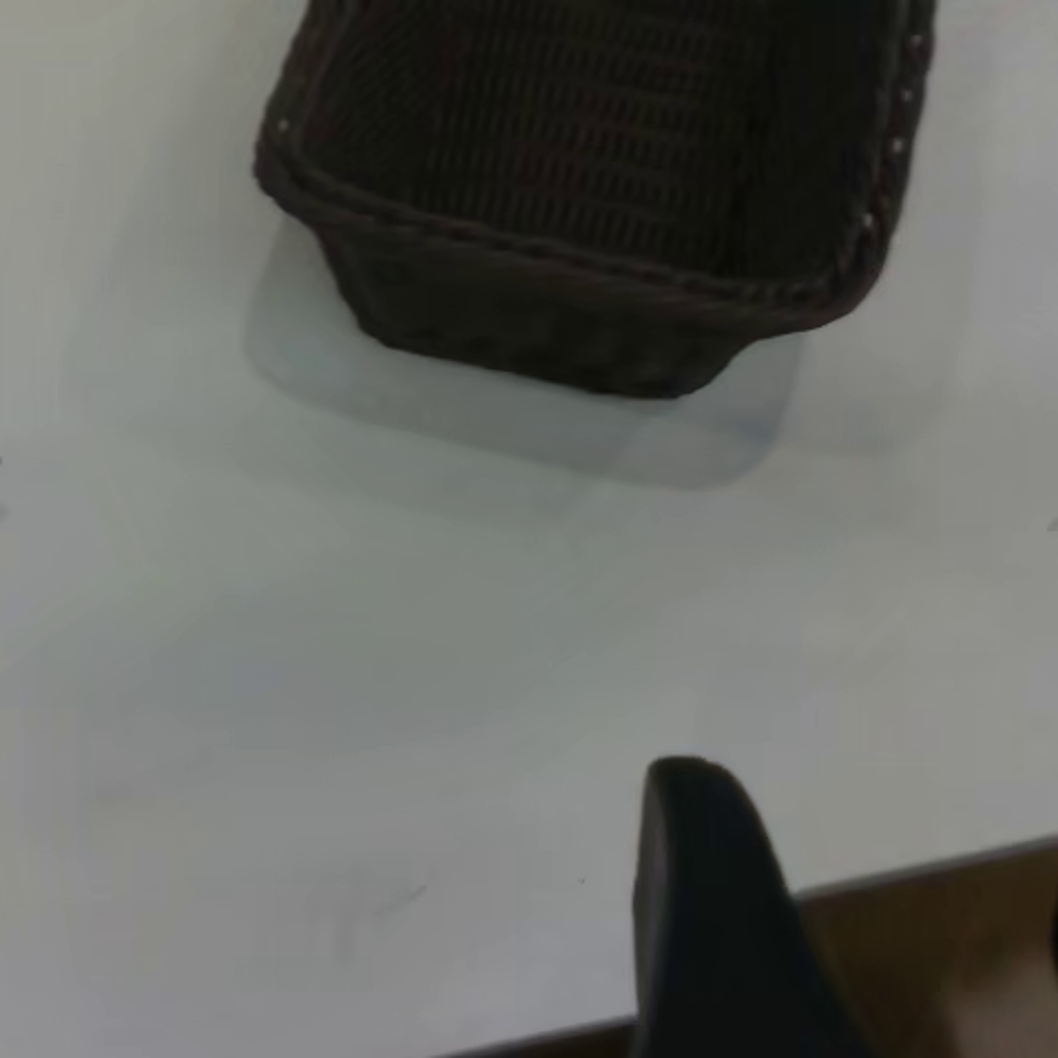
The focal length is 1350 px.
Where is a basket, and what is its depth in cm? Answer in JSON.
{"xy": [607, 200], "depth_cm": 53.0}
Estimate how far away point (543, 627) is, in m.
0.468
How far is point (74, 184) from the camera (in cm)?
55.6
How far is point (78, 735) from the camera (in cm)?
45.3
